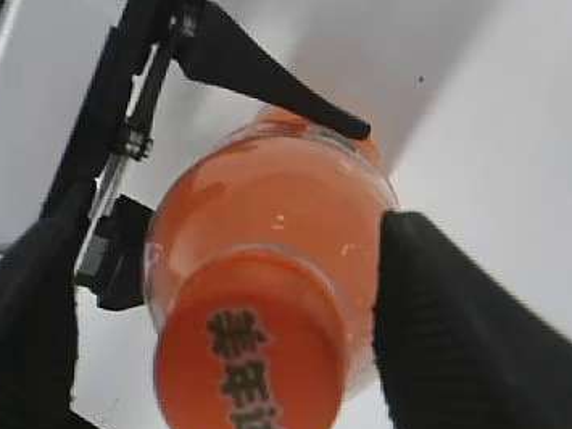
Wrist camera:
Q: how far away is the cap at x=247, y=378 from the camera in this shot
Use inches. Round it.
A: 5 inches
